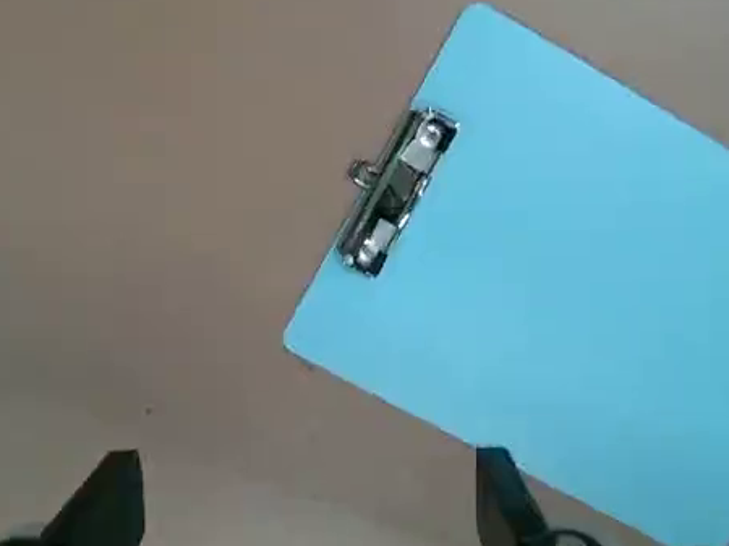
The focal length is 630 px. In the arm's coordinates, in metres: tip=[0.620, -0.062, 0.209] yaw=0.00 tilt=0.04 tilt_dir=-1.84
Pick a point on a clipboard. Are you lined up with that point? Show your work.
Clipboard: pixel (592, 300)
Spot straight below the gripper: (338, 278)
Error right in the picture ≈ 0.148 m
Error up in the picture ≈ -0.015 m
Picture right, in the arm's axes = (cos(yaw), sin(yaw)) = (cos(0.00), sin(0.00)) = (1.000, 0.000)
Picture up, in the arm's axes = (-sin(yaw), cos(yaw)) = (0.000, 1.000)
Move = error right × picture right + error up × picture up = 0.148 × (1.000, 0.000) + (-0.015) × (0.000, 1.000) = (0.148, -0.015) m
New position = tip + move = (0.620, -0.062) + (0.148, -0.015) = (0.768, -0.077) m
Distance to move = √(0.148² + (-0.015)²) = 0.149 m
Lined up (within 0.02 m)? 0.149 ≥ 0.02, so no
